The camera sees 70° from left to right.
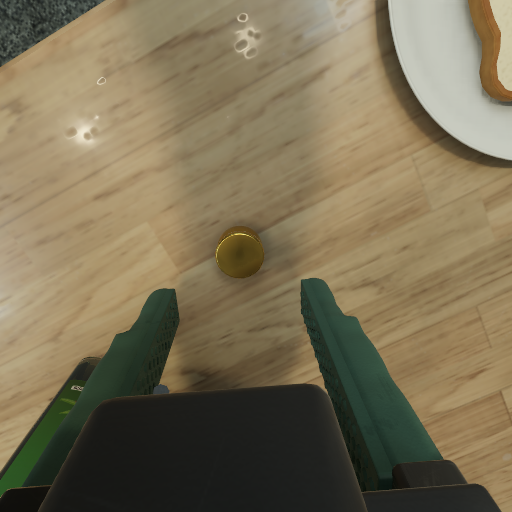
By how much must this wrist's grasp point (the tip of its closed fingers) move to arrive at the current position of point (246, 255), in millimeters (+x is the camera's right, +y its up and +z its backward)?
(2, 20, -65)

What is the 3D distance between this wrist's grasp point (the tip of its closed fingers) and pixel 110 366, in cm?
7.0

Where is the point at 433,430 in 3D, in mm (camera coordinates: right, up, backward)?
(150, -147, -309)

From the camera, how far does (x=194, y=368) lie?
0.923 ft

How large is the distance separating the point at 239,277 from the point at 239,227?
33 millimetres

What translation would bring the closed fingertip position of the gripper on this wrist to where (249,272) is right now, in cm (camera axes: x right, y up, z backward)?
(0.3, 1.0, -6.9)

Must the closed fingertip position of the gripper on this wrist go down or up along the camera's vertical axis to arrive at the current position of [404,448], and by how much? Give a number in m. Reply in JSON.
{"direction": "down", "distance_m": 0.019}

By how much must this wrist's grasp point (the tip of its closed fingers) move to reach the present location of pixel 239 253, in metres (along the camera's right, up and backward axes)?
(-0.003, 0.022, -0.065)

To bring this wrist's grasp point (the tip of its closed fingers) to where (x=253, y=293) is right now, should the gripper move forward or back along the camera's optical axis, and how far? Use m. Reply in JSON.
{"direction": "forward", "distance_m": 0.096}

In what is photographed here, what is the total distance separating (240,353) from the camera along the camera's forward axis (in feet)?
0.914

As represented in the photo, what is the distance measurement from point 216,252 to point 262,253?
0.096 feet

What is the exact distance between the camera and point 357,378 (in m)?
0.097

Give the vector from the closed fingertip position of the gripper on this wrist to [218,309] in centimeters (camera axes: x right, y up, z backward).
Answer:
(-2.0, -1.9, -9.9)

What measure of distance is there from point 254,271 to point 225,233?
0.031 m

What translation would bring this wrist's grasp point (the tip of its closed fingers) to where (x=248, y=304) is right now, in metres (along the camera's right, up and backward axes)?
(0.002, -0.015, -0.098)

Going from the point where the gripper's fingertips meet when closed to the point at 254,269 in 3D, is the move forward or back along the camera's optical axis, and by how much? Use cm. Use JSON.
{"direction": "forward", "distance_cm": 6.8}

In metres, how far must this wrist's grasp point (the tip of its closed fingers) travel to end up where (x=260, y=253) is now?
0.069

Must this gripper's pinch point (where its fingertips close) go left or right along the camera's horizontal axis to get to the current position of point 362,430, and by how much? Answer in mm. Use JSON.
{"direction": "right", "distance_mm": 31}

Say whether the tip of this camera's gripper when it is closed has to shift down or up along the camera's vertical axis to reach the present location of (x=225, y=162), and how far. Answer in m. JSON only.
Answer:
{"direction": "up", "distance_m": 0.080}

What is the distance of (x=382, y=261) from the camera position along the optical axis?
10.18 inches
